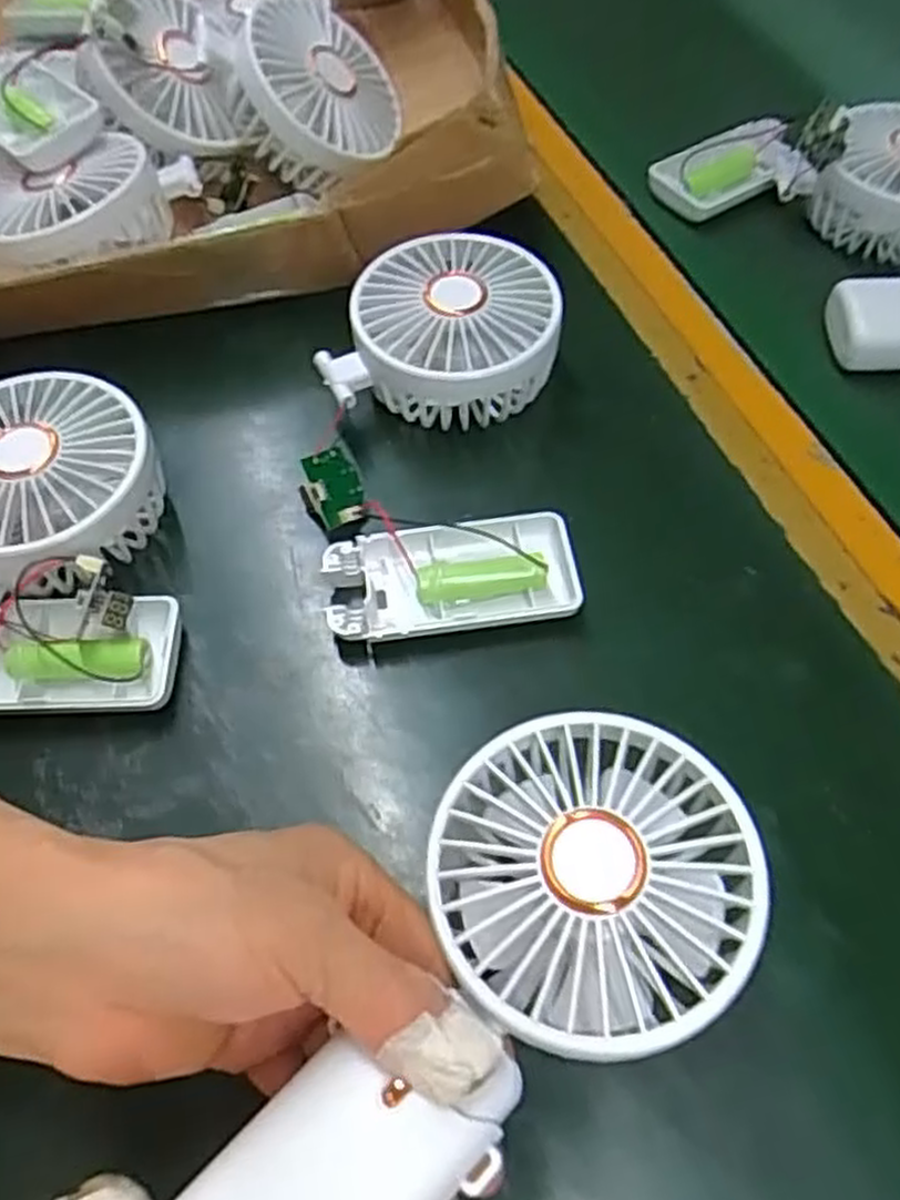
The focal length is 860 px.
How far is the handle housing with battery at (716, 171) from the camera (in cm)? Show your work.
Endpoints: (650, 192), (785, 130)
Real span ≈ 8.0 cm
Span in the image = √((785 − 650)² + (192 − 130)²) = 149 px
Distance from the camera = focal length × real span / span in the image = 860 × 8.0 / 149 = 46.2 cm
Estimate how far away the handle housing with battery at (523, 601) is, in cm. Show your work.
Endpoints: (325, 609), (578, 569)
Real span ≈ 9.8 cm
Span in the image = √((578 − 325)² + (609 − 569)²) = 256 px
Distance from the camera = focal length × real span / span in the image = 860 × 9.8 / 256 = 32.9 cm
